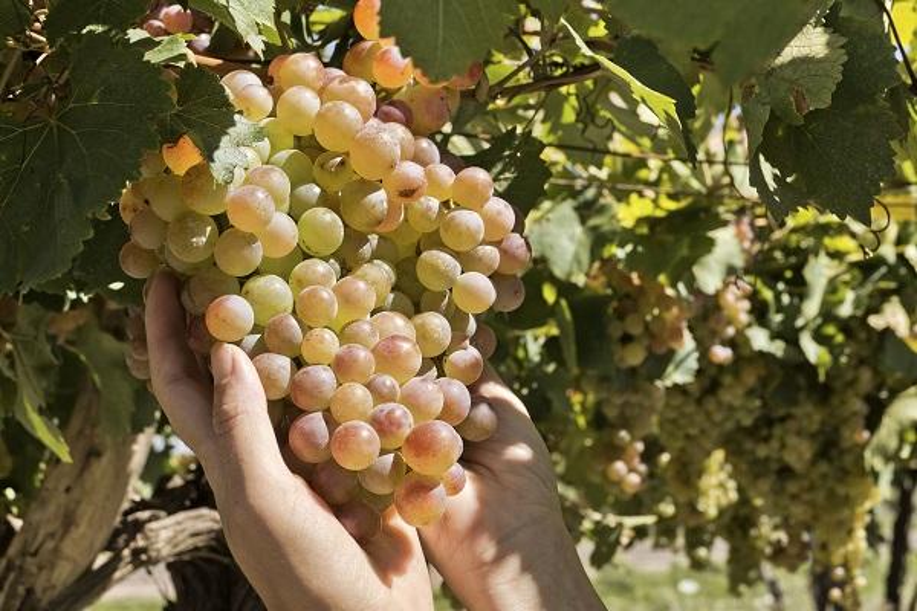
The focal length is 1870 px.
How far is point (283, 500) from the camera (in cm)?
71.2
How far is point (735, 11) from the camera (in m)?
0.523
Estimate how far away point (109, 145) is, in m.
0.718
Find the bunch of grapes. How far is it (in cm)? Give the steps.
Position in the image: (341, 283)
Edges: (236, 72), (451, 494)
Apparent span = sqrt((451 - 236)**2 + (494 - 72)**2) = 474 px
Real span ~ 19.0 cm
Distance = focal length * real span / apparent span = 1870 * 19.0 / 474 = 75.0 cm
